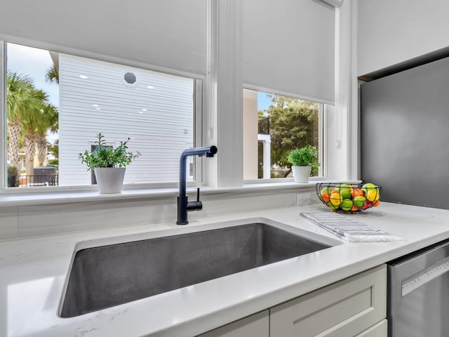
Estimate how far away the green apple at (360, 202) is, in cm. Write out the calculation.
Edges: (352, 201), (366, 201)
True size ~ 6.8 cm
Size in pixels = 366 - 352 = 14 px
Focal length ~ 260 px
Distance from the camera = focal length * true size / size in pixels = 260 * 6.8 / 14 = 126.3 cm
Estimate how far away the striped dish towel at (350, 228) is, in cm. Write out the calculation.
Edges: (300, 213), (401, 239)
True size ~ 40.7 cm
Size in pixels = sqrt((401 - 300)**2 + (239 - 213)**2) = 104 px
Distance from the camera = focal length * true size / size in pixels = 260 * 40.7 / 104 = 101.8 cm
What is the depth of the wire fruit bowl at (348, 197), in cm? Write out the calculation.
Edges: (316, 194), (380, 194)
True size ~ 33.5 cm
Size in pixels = 380 - 316 = 64 px
Distance from the camera = focal length * true size / size in pixels = 260 * 33.5 / 64 = 136.1 cm
